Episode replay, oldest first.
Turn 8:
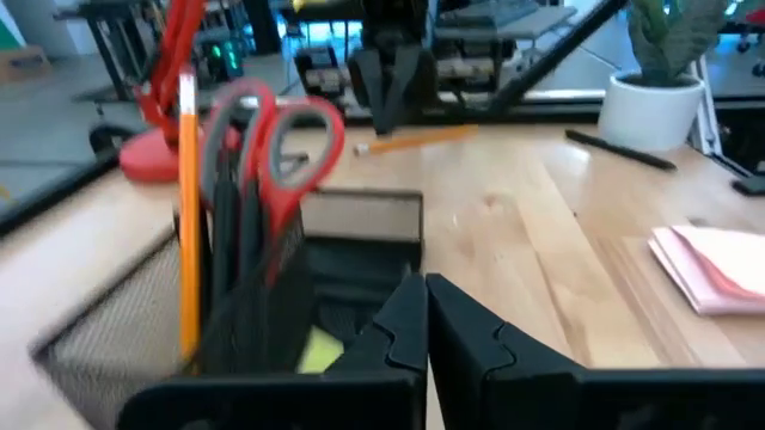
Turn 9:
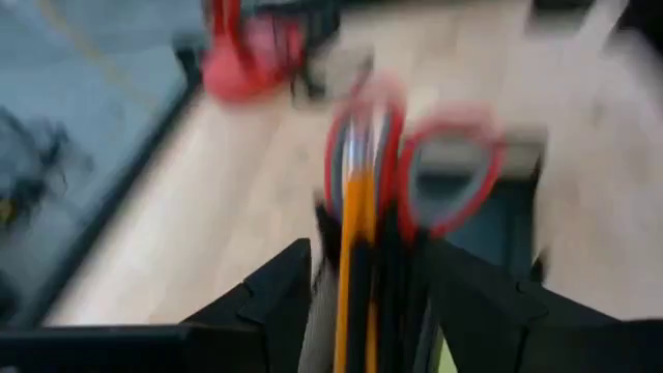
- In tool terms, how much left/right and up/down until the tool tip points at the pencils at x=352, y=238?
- left by 0.004 m, up by 0.003 m
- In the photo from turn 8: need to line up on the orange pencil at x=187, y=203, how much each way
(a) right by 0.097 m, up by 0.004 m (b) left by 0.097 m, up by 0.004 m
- b
